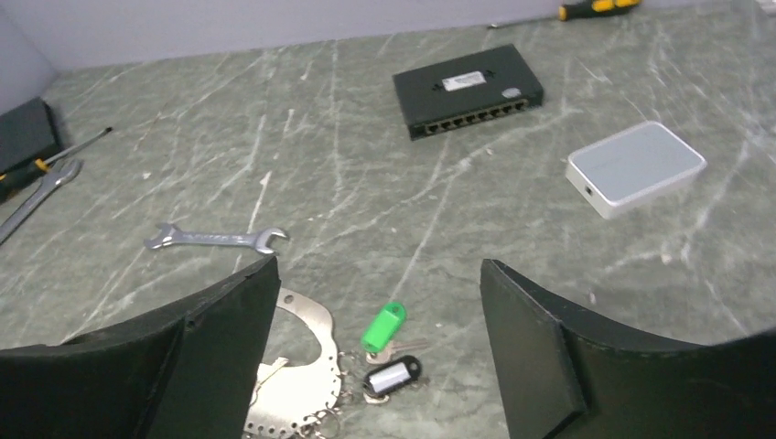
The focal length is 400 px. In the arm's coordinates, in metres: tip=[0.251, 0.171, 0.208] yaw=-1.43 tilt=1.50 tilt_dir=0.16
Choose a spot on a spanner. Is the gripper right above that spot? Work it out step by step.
Spanner: pixel (173, 237)
Where the gripper would land: (441, 389)
Gap right in the picture ≈ -0.289 m
Gap up in the picture ≈ 0.168 m
Picture right, in the arm's axes = (cos(yaw), sin(yaw)) = (cos(-1.43), sin(-1.43)) = (0.140, -0.990)
Picture up, in the arm's axes = (-sin(yaw), cos(yaw)) = (0.990, 0.140)
Move = gap right × picture right + gap up × picture up = -0.289 × (0.140, -0.990) + 0.168 × (0.990, 0.140) = (0.126, 0.310) m
Goal = tip + move = (0.251, 0.171) + (0.126, 0.310) = (0.377, 0.481) m
Length of the move = √(0.126² + 0.310²) = 0.335 m
Lined up (within 0.02 m)? 0.335 ≥ 0.02, so no
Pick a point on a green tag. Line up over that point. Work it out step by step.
Green tag: pixel (392, 315)
Where the gripper would land: (441, 389)
Gap right in the picture ≈ -0.038 m
Gap up in the picture ≈ 0.060 m
Picture right, in the arm's axes = (cos(yaw), sin(yaw)) = (cos(-1.43), sin(-1.43)) = (0.140, -0.990)
Picture up, in the arm's axes = (-sin(yaw), cos(yaw)) = (0.990, 0.140)
Move = gap right × picture right + gap up × picture up = -0.038 × (0.140, -0.990) + 0.060 × (0.990, 0.140) = (0.054, 0.046) m
Goal = tip + move = (0.251, 0.171) + (0.054, 0.046) = (0.305, 0.217) m
Length of the move = √(0.054² + 0.046²) = 0.071 m
Lined up already (within 0.02 m)? 0.071 ≥ 0.02, so no
